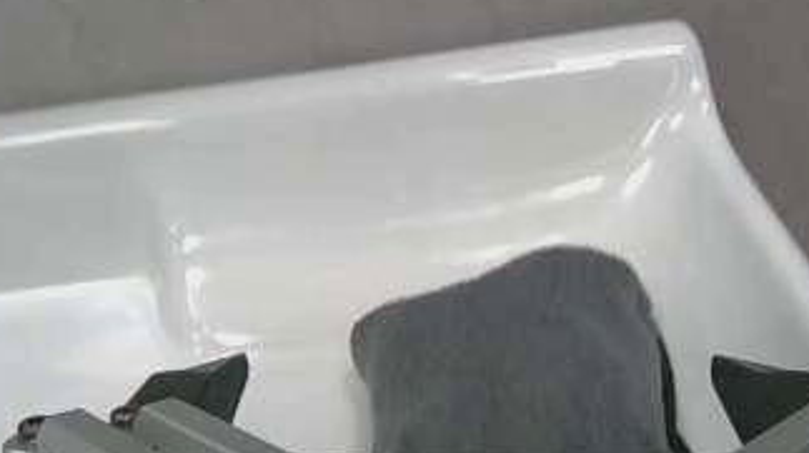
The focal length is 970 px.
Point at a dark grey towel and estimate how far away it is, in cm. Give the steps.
Pixel: (527, 361)
Edge pixels: (357, 363), (662, 350)
Span in the image = √((662 − 357)² + (363 − 350)²) = 305 px
Physical span ≈ 9.0 cm
Distance = focal length × physical span / span in the image = 970 × 9.0 / 305 = 28.6 cm
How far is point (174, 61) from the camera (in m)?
0.38
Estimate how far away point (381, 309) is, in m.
0.31
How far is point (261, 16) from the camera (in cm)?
37.5
